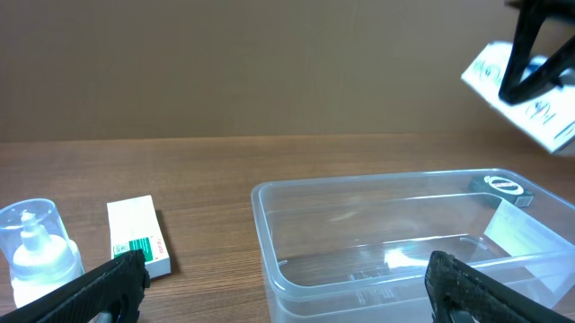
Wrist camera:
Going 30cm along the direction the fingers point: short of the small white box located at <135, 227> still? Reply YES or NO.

NO

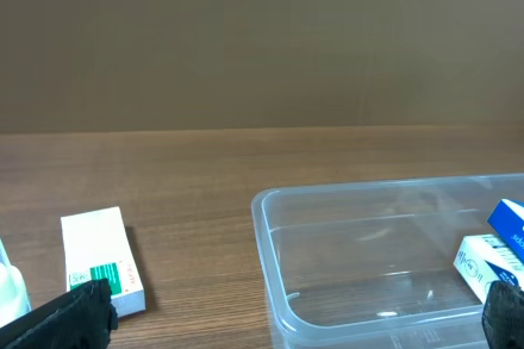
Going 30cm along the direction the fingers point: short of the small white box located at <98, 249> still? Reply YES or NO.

NO

